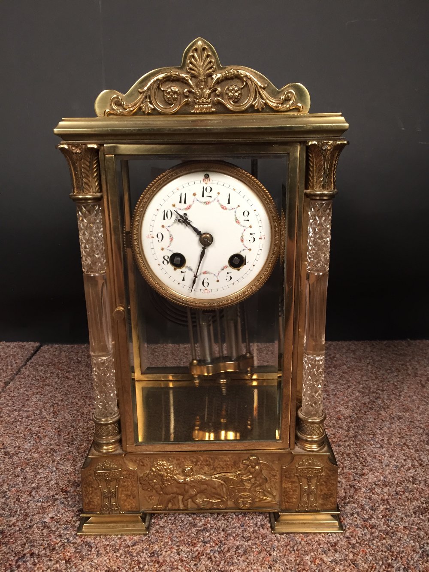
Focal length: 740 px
does the foliate scroll ornament near x=202, y=89 exceed 10 inches in distance from the camera
Write 1 for yes and 0 for no.
1
does the gilt brass clock case near x=182, y=350 exceed 10 inches in distance from the camera
Write 1 for yes and 0 for no.
1
does the white enamel dial exceed 10 inches in distance from the camera
Write 1 for yes and 0 for no.
1
does the brass bracket foot near x=114, y=524 exceed 15 inches in distance from the camera
Write 1 for yes and 0 for no.
1
does the diamond-cut glass column shaft near x=315, y=305 exceed 40 inches in distance from the camera
Write 1 for yes and 0 for no.
0
does the lion relief figure near x=183, y=488 exceed 60 inches in distance from the camera
Write 1 for yes and 0 for no.
0
